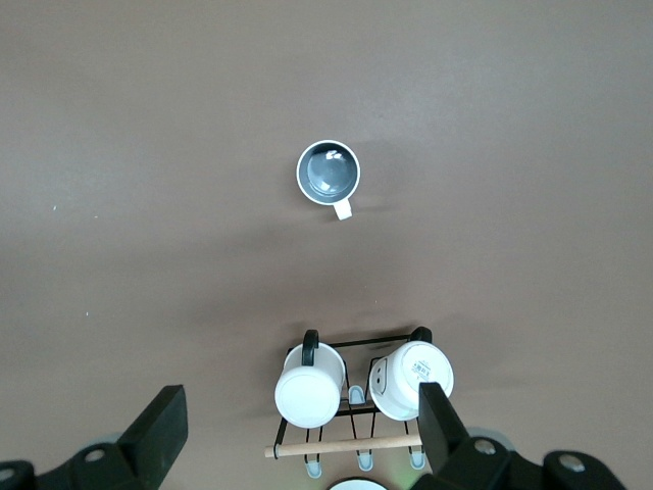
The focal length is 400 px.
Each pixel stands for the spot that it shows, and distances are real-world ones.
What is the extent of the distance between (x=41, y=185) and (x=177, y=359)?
361mm

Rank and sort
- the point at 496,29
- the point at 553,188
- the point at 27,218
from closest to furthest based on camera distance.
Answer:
1. the point at 496,29
2. the point at 553,188
3. the point at 27,218

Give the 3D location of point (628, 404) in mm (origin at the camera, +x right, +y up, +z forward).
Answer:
(495, -262, 648)

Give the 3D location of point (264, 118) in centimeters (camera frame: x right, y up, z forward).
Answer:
(-9.6, 19.0, 58.6)

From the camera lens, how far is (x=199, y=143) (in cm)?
59.9

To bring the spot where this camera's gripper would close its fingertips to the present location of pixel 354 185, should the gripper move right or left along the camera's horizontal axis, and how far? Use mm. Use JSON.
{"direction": "right", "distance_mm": 44}

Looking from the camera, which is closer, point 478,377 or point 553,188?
point 553,188

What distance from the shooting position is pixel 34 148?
61.7cm

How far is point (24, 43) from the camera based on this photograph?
0.582 meters

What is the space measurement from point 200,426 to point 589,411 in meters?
0.674

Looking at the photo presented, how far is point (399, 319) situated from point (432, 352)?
0.140m

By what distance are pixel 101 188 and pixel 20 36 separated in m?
0.241

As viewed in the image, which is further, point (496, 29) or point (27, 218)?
point (27, 218)

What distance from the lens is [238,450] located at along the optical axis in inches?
28.35

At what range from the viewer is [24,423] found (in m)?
0.736

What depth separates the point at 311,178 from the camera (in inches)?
23.24

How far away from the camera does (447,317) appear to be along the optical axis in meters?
0.636

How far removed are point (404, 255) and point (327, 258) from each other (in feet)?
0.399

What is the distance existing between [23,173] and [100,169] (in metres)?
0.129

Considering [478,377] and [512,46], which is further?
[478,377]

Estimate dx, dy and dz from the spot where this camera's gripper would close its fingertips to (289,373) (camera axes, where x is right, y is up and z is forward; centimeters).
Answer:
(-4.1, -10.5, 35.0)

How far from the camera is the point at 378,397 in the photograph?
21.38 inches

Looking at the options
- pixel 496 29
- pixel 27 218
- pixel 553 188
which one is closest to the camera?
pixel 496 29

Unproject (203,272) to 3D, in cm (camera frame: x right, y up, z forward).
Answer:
(-20.6, -4.2, 64.6)

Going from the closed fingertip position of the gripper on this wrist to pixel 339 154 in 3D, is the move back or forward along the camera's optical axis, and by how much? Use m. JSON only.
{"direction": "forward", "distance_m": 0.416}

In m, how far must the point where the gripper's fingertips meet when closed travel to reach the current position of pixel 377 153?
0.474

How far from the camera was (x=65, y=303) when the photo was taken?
675 mm
